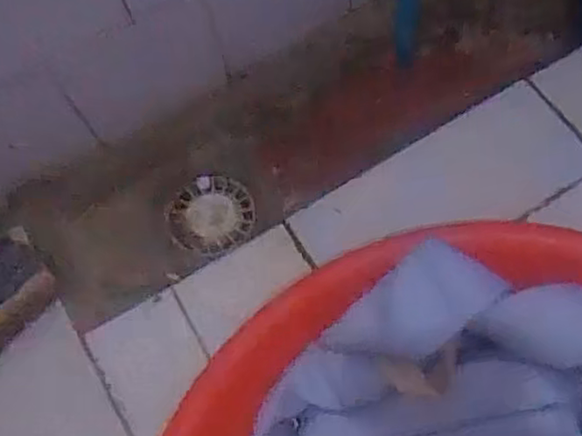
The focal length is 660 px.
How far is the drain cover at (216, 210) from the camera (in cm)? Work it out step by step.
Edges: (165, 215), (256, 215)
Real size ~ 9.8 cm
Size in the image = 256 - 165 = 91 px
Distance from the camera = focal length * real size / size in the image = 660 * 9.8 / 91 = 71.1 cm
